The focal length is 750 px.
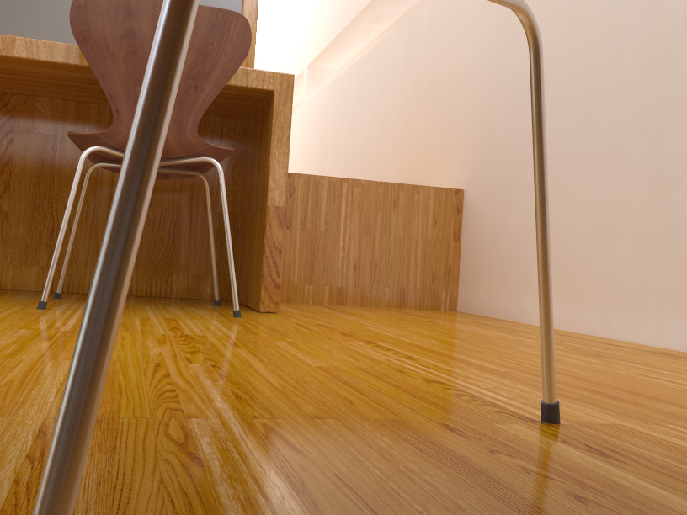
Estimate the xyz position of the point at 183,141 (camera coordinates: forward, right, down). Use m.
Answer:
(1.67, -0.36, -0.26)

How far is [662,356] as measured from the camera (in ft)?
4.57

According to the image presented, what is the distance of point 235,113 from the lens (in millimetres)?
2186

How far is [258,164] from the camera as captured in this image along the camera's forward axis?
79.5 inches

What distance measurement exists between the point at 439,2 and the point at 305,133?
2.20 m

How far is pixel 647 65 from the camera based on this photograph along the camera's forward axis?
1.67m

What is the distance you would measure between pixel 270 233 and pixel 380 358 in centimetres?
84

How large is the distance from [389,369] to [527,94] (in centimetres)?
144

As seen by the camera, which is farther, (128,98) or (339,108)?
(339,108)

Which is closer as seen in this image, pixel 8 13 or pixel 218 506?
pixel 218 506

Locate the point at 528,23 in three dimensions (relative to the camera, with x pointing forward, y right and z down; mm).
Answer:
(626, 156, -198)

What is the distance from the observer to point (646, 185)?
165cm

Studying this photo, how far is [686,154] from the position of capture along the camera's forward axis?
1539 millimetres

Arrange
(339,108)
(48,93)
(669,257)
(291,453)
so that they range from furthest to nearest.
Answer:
1. (339,108)
2. (48,93)
3. (669,257)
4. (291,453)

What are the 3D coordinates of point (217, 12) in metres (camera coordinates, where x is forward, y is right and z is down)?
(1.65, -0.28, -0.55)

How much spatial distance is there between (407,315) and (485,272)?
0.39m

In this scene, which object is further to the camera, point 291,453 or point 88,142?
point 88,142

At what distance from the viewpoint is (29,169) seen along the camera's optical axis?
2124 millimetres

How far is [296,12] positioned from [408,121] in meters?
3.41

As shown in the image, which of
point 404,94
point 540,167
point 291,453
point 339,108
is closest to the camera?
point 291,453

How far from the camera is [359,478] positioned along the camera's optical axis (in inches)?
18.4

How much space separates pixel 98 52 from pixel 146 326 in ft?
2.11

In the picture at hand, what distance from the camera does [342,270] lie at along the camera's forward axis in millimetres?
2430
